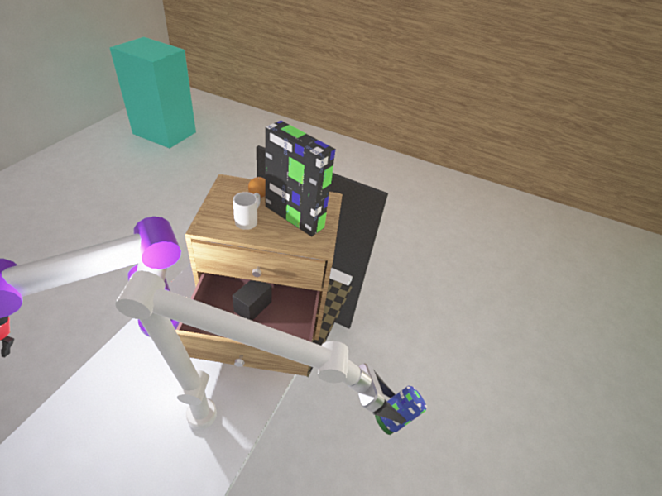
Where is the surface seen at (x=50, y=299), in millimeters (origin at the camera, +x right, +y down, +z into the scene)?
(-1600, 295, 2193)

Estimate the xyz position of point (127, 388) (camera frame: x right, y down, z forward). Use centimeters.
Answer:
(-63.3, 43.7, 119.7)

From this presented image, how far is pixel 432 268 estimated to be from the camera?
2740 millimetres

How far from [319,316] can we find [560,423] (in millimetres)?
1623

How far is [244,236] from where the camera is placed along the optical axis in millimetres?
1109

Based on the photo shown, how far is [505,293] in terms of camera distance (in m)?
2.650

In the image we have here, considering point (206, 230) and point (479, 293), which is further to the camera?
point (479, 293)

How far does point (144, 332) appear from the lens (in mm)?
1315

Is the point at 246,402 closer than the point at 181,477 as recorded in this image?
No

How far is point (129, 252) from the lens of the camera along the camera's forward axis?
1074mm

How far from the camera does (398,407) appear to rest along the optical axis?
98.5 centimetres

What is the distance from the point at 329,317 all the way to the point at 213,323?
2.439 feet

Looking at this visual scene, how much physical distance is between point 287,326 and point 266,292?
0.133 m

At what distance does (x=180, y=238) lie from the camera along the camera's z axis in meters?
2.649

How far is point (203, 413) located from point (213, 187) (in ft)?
2.266

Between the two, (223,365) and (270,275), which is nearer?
(270,275)

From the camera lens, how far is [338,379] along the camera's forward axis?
2.864ft
